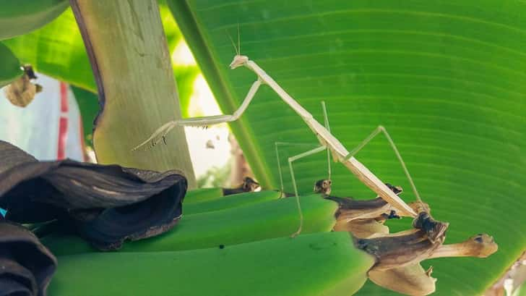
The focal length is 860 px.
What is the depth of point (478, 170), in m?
0.34
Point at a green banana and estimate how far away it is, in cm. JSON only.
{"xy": [223, 228], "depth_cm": 26.2}
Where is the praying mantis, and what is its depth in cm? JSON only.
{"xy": [316, 129], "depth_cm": 33.1}
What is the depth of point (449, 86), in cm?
33.2
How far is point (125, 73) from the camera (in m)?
0.29
